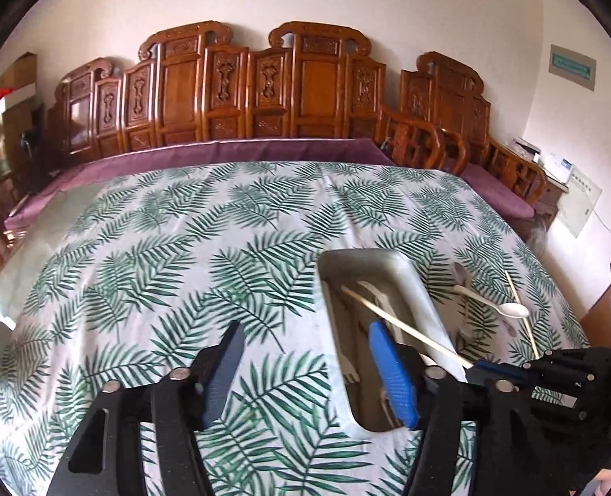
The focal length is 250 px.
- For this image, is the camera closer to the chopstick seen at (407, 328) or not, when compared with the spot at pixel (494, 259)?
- yep
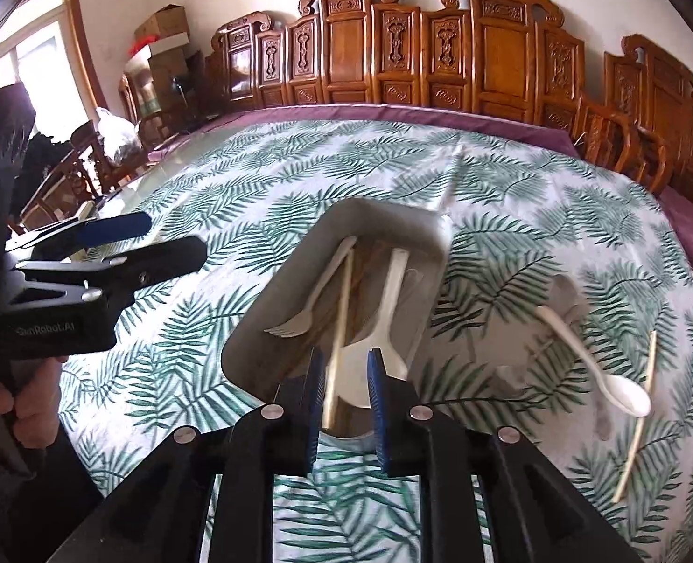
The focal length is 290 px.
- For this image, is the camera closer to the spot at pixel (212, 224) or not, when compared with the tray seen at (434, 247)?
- nope
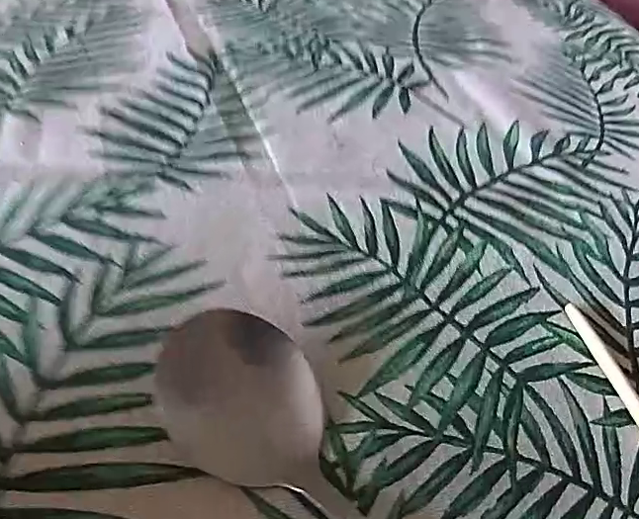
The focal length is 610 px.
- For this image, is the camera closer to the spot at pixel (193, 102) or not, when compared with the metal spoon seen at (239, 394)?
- nope
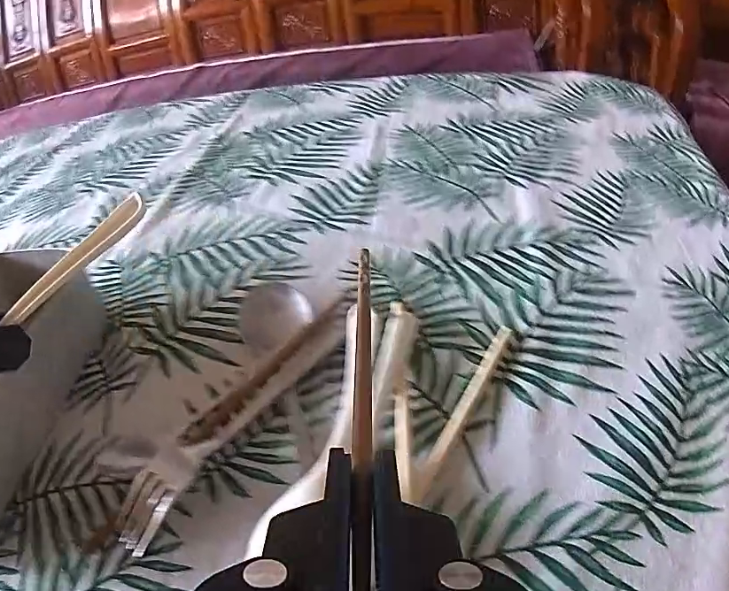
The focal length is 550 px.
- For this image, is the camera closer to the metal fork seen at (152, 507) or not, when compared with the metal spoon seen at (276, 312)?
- yep
